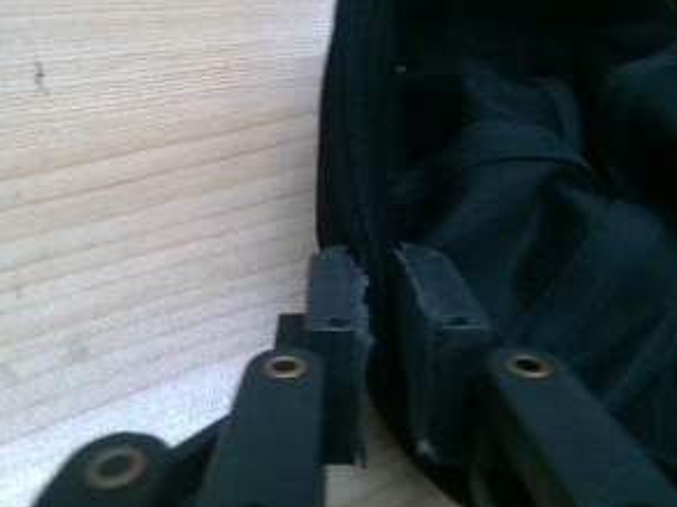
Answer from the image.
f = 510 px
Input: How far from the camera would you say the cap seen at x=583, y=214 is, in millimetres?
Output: Roughly 130 mm
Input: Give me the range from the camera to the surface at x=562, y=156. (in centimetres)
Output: Roughly 14.7 cm
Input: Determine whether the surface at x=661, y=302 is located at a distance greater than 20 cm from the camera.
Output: No
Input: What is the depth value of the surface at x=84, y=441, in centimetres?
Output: Roughly 11.5 cm
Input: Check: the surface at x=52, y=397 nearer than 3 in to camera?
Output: No
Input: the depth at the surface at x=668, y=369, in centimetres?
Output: Roughly 11.6 cm
